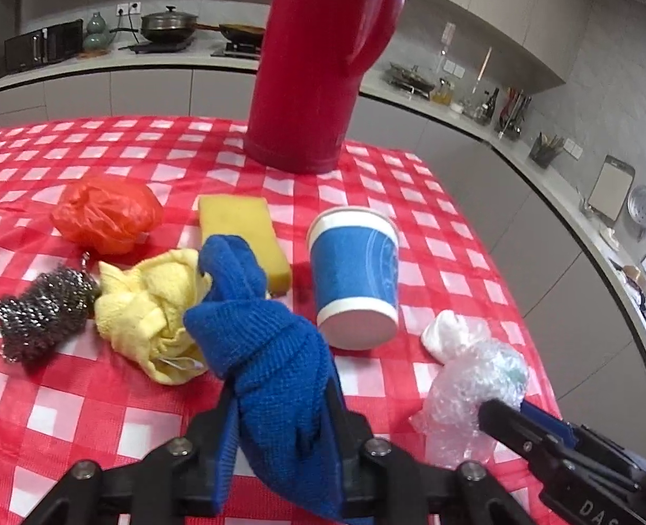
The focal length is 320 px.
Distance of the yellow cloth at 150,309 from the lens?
~14.8 cm
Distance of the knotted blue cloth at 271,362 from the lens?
~9.5 cm
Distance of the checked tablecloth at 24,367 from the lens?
~12.9 cm
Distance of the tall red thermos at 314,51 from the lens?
~28.9 cm
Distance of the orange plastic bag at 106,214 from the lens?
~18.1 cm
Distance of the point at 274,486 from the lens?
~9.6 cm
